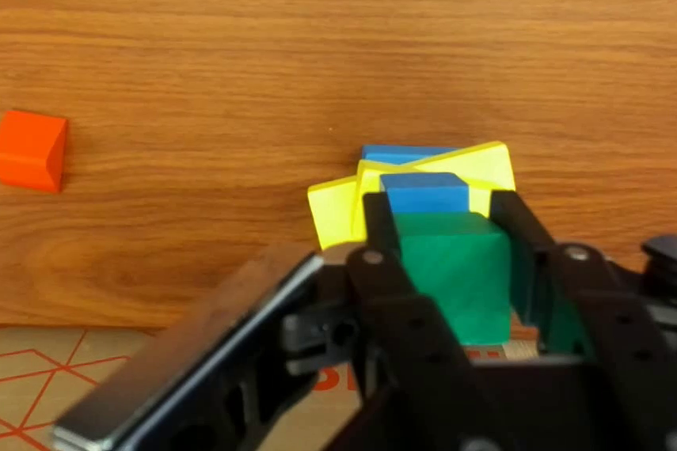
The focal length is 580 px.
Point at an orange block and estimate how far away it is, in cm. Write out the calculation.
Pixel: (23, 153)
Opposite edges: (20, 185), (32, 113)
Size in the image = √((32 − 20)² + (185 − 113)²) = 73 px
Real size ≈ 3.8 cm
Depth = focal length × real size / size in the image = 580 × 3.8 / 73 = 30.2 cm
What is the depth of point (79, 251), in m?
0.316
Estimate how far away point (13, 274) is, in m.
0.318
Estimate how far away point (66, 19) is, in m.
0.291
